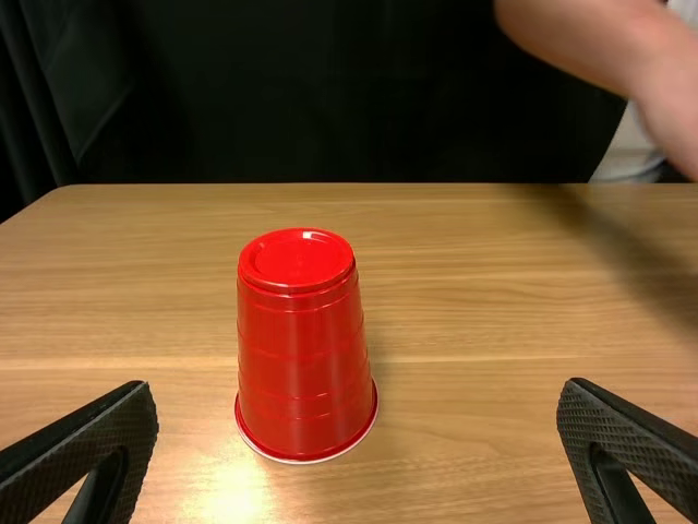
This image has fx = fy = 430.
In this picture, how far from the camera is the spot at pixel (626, 40)?
(a) 17cm
(b) 32cm
(c) 111cm
(d) 60cm
(b) 32cm
What's the camera depth reading for the spot at pixel (413, 62)?
(a) 57cm
(b) 109cm
(a) 57cm
Say how far the spot at pixel (448, 308) is from the spot at pixel (485, 295).
(a) 3cm
(b) 4cm
(b) 4cm
